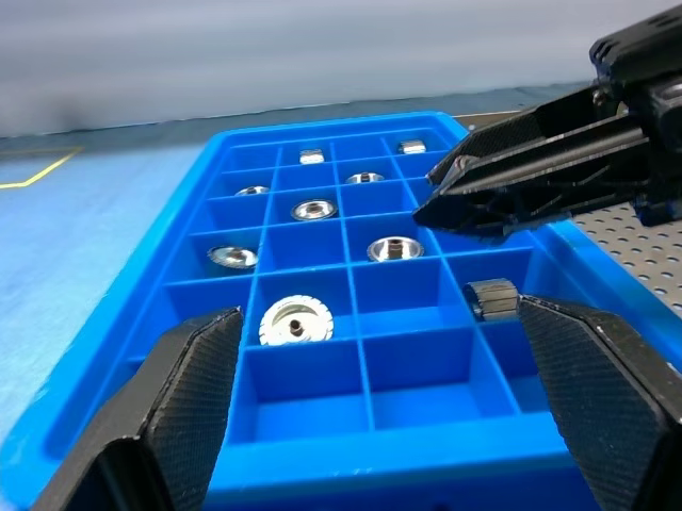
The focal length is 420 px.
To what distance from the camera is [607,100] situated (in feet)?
0.468

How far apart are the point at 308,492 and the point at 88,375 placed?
90 millimetres

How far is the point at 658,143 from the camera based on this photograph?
11.9cm

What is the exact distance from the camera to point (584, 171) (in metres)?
0.122

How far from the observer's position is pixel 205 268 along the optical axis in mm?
263

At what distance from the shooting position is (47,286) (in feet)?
1.055

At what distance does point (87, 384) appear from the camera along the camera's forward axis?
0.476ft

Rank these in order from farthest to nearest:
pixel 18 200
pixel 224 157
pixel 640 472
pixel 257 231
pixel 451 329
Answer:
pixel 18 200, pixel 224 157, pixel 257 231, pixel 451 329, pixel 640 472

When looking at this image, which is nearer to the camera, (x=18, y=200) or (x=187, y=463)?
(x=187, y=463)

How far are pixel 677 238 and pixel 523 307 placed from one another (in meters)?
0.276

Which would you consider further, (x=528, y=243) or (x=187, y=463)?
(x=528, y=243)

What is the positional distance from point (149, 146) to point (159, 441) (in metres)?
0.638

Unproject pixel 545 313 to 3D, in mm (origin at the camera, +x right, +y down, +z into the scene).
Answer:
(46, 12, 93)

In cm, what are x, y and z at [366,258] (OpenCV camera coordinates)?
(1.5, -0.1, 26.3)

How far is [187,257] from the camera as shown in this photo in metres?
0.247

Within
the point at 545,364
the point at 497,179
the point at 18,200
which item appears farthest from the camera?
the point at 18,200

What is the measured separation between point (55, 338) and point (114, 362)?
0.144 metres

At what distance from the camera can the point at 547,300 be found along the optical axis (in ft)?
0.312

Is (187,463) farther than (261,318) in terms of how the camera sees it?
No

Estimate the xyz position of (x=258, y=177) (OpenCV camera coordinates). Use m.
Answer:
(-0.067, -0.066, 0.334)

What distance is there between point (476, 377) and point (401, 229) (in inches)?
4.15

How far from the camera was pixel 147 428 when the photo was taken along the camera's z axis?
6.0 centimetres

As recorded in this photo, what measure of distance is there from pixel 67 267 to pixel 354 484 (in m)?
0.330
